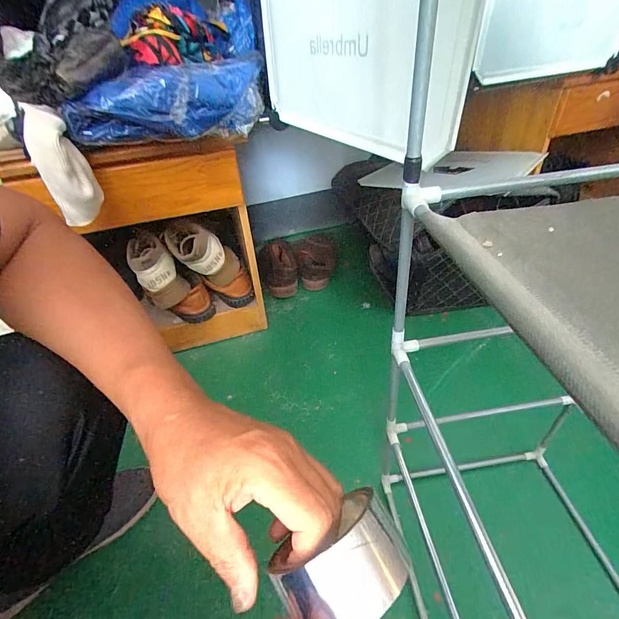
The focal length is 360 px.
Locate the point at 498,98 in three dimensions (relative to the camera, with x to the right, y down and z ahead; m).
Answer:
(0.457, -0.510, 0.879)

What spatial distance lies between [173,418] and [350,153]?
1.06 m

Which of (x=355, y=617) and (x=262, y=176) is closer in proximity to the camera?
(x=355, y=617)

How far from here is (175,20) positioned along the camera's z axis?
546mm

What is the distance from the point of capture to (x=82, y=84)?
441mm

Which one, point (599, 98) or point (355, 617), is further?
point (599, 98)

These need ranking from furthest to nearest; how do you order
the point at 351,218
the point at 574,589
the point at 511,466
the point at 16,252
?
the point at 351,218, the point at 511,466, the point at 574,589, the point at 16,252

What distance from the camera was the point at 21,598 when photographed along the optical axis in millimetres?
520

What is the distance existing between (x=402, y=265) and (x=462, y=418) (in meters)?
0.30

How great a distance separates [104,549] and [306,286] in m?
0.74

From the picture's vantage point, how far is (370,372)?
0.80 meters

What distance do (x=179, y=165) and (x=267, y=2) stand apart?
294 millimetres

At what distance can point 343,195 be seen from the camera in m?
1.20

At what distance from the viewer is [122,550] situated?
0.57 m

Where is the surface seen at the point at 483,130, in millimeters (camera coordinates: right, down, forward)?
(465, -478, 973)

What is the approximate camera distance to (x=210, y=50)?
59.9 centimetres

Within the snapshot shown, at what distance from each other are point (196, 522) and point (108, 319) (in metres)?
0.17

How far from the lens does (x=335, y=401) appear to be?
0.77 metres

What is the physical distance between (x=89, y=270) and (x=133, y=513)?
0.48m

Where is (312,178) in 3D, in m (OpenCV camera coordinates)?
(0.009, -0.438, 1.219)

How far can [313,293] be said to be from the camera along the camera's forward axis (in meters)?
1.06

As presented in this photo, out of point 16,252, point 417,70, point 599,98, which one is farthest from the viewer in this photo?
point 599,98

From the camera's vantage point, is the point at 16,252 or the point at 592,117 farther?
the point at 592,117
